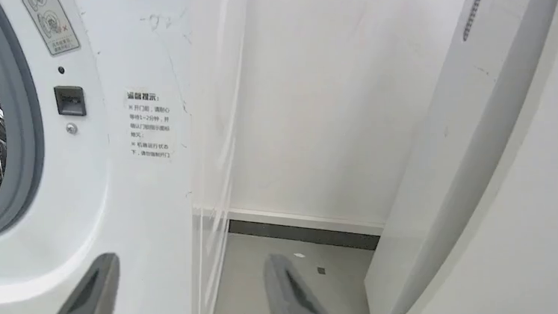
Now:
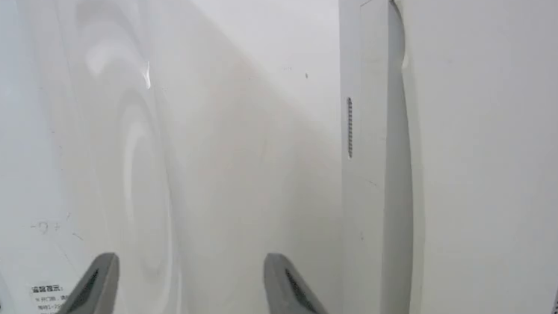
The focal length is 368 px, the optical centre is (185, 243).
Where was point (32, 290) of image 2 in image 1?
[127, 95]
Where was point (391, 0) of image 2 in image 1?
out of view
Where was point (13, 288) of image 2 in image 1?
[107, 90]
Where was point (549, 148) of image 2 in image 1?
out of view
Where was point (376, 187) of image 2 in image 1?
[488, 75]
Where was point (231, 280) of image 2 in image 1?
[281, 164]
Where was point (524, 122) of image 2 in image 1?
out of view
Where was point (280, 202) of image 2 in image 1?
[358, 86]
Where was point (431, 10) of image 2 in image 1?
out of view
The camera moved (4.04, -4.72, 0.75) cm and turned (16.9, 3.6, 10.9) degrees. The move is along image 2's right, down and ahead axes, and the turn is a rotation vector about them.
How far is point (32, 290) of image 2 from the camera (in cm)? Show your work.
Match in image 1: (127, 95)
Lens distortion: small
With the camera's turn undone = (127, 95) rotated by (-16.9, -3.6, -10.9) degrees = (92, 224)
Shift in y = 224 - 290 = -66 px
Pixels from centre = 224 - 243 = -19 px
Depth = (focal length * move down - pixels from centre * move ahead) / shift = (368 * (-4.72) - (-19) * 0.75) / (-66) = (-1736.96 - (-14.25)) / (-66) = -1722.71 / (-66) = 26.1 cm
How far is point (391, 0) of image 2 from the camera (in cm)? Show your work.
Match in image 1: out of view, so can't triangulate
Depth by eye ~ 34.2 cm
